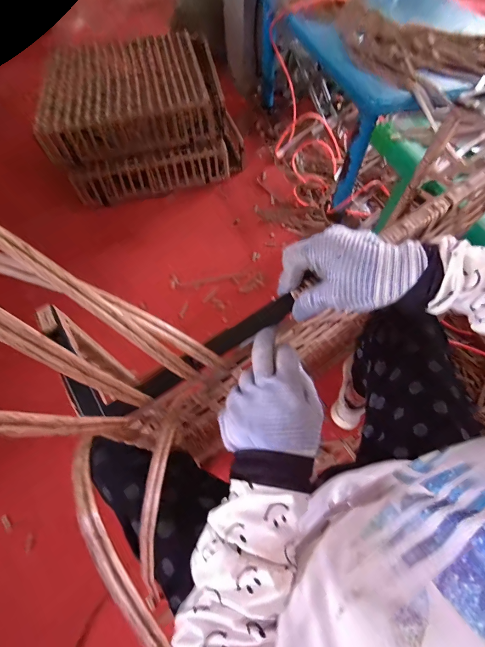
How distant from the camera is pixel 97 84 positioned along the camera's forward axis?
1.223m

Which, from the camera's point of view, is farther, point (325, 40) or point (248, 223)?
point (248, 223)

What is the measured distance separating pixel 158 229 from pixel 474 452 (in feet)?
3.711

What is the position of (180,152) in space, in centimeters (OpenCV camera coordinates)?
(-25.7, -70.6, 122.5)

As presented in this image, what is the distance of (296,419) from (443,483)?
10.5cm

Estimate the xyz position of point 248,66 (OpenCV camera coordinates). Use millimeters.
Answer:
(32, -1424, 1645)

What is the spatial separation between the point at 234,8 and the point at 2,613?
2665 mm

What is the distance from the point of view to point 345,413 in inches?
31.35

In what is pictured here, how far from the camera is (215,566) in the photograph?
20.8 centimetres

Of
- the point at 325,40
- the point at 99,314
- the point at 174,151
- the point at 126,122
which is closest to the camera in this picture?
the point at 99,314

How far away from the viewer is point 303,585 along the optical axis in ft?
0.645

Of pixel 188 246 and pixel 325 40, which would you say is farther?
pixel 188 246

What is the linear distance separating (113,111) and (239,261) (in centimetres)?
71.0

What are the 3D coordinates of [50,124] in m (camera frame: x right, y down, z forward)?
(-0.716, -0.743, 1.108)

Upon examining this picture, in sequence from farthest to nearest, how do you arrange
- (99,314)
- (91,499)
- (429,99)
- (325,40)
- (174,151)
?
(174,151) → (325,40) → (429,99) → (99,314) → (91,499)

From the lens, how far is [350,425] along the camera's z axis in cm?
80.5

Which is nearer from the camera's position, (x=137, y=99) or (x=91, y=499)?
(x=91, y=499)

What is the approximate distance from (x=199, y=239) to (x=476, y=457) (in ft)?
3.682

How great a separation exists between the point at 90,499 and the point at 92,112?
1.379 m

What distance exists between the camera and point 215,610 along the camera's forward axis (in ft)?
0.635

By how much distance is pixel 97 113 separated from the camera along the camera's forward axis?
1.101 meters

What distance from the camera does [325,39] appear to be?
2.788 ft

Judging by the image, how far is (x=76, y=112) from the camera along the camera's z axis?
3.677 feet
